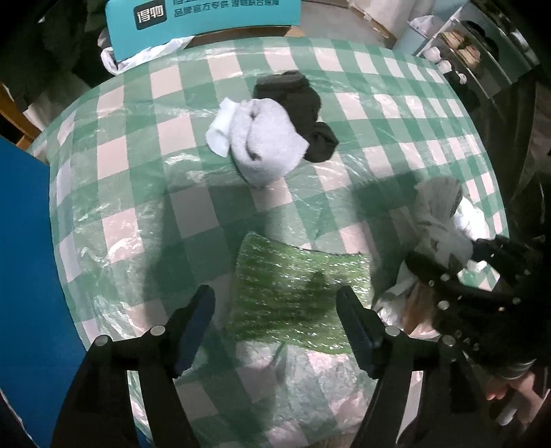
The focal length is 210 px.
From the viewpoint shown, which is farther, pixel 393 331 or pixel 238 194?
pixel 238 194

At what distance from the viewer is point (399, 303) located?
15.5 centimetres

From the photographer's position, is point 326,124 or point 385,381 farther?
point 326,124

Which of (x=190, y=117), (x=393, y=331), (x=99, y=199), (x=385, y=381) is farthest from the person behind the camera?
(x=190, y=117)

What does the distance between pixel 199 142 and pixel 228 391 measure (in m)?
0.20

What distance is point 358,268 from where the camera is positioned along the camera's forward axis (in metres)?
0.16

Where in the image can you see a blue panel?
(23,276)

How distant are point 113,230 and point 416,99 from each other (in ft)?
1.26

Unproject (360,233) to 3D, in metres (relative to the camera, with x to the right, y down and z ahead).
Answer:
(0.074, 0.001, 0.171)

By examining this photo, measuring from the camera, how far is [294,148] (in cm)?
13.1

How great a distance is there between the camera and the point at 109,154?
128 mm

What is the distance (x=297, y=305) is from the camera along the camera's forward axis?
0.15 metres

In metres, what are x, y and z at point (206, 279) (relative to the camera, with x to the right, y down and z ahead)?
(-0.047, 0.033, 0.140)

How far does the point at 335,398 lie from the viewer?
0.13 metres

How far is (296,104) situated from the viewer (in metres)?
0.14

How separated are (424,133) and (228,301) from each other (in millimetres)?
300

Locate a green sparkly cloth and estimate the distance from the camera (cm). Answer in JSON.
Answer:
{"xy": [299, 289], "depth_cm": 15.2}

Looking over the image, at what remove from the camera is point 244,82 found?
162mm

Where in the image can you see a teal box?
[203, 20]

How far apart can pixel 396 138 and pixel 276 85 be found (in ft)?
0.50
